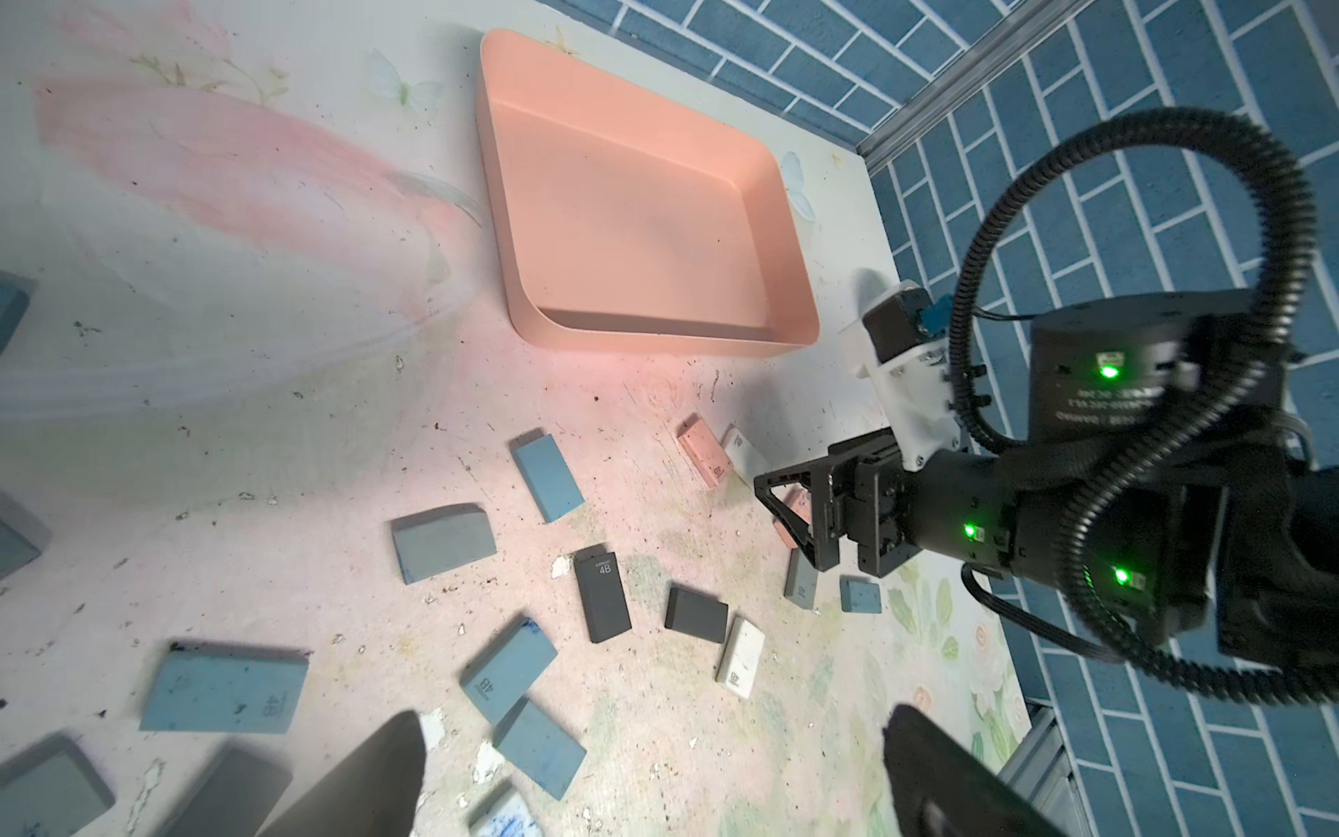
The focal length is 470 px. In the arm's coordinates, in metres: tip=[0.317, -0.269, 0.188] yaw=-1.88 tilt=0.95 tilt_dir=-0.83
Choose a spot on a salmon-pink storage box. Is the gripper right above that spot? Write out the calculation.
Salmon-pink storage box: pixel (503, 217)
Going straight down, the gripper lands at: (450, 655)
Gap right in the image ~ -0.005 m (measured in the arm's xy plane; from this camera angle, the point appears right of the landing spot)
Gap up in the image ~ 0.223 m
Image right, in the arm's axes = (cos(yaw), sin(yaw)) = (cos(-1.88), sin(-1.88)) = (-0.304, -0.953)
Image up, in the arm's axes = (-sin(yaw), cos(yaw)) = (0.953, -0.304)
Move = gap right * image right + gap up * image up = -0.005 * (-0.304, -0.953) + 0.223 * (0.953, -0.304) = (0.214, -0.063) m
New position = tip + move = (0.317, -0.269) + (0.214, -0.063) = (0.531, -0.332) m
Length of the move = sqrt(0.214**2 + (-0.063)**2) = 0.223 m
Lined up (within 0.02 m)? 0.223 >= 0.02, so no
